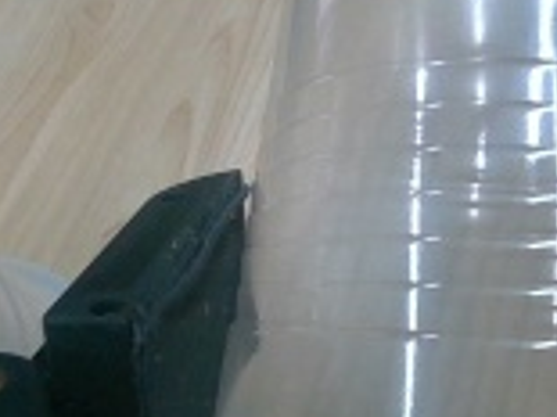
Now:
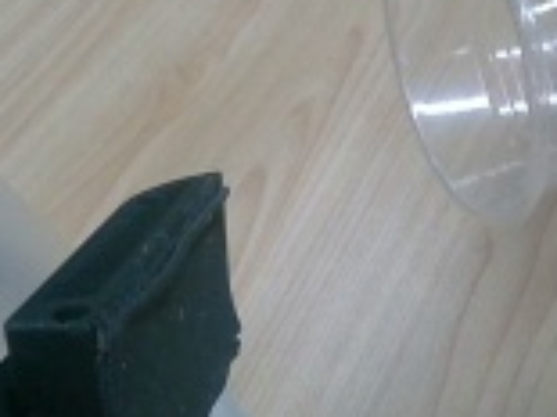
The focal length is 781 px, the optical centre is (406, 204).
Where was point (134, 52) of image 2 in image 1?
out of view
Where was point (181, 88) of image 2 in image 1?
[91, 29]
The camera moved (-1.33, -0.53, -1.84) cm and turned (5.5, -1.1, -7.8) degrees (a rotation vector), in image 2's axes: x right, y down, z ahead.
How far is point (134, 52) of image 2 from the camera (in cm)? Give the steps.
Match in image 1: out of view, so can't triangulate
Estimated depth ~ 35.0 cm
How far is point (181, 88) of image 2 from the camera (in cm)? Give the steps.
Match in image 1: (91, 29)
Lens distortion: small
Corrected for the turn = (91, 29) rotated by (-5.5, 1.1, 7.8) degrees = (135, 68)
Parallax in x = 135 - 181 = -46 px
Pixels from centre = 135 - 406 = -271 px
Depth = (focal length * move right - pixels from centre * move ahead) / parallax = (781 * (-1.33) - (-271) * (-1.84)) / (-46) = (-1038.73 - 498.64) / (-46) = -1537.37 / (-46) = 33.4 cm
